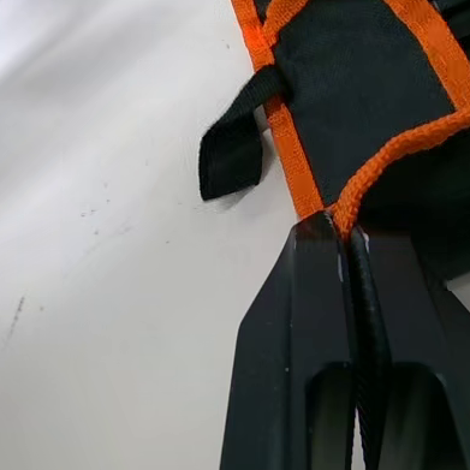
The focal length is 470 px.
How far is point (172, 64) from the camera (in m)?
0.196
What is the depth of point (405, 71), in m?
0.140
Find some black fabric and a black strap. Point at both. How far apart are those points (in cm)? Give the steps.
Black fabric: at (361, 77), depth ≈ 14.7 cm
Black strap: at (230, 147), depth ≈ 15.6 cm
Gap in the image plane ≈ 4.7 cm
Depth gap = 15.6 − 14.7 = 0.9 cm
Total distance = √(gap in the image plane² + depth gap²) = √(4.7² + 0.9²) = 4.8 cm
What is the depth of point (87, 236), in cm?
17.8
